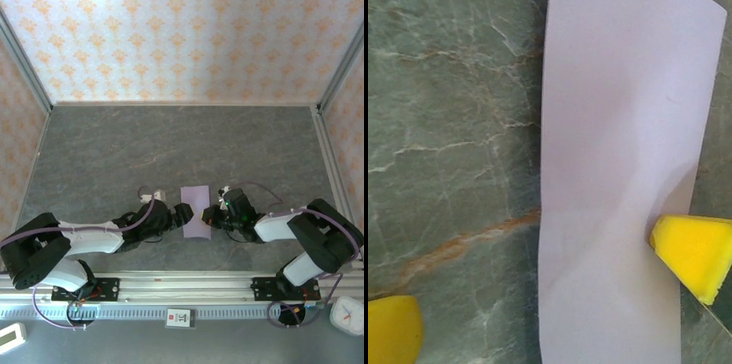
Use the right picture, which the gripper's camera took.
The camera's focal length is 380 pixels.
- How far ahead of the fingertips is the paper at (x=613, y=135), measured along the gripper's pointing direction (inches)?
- approx. 3.1 inches
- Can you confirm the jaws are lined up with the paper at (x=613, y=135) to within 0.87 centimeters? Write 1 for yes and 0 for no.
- 0
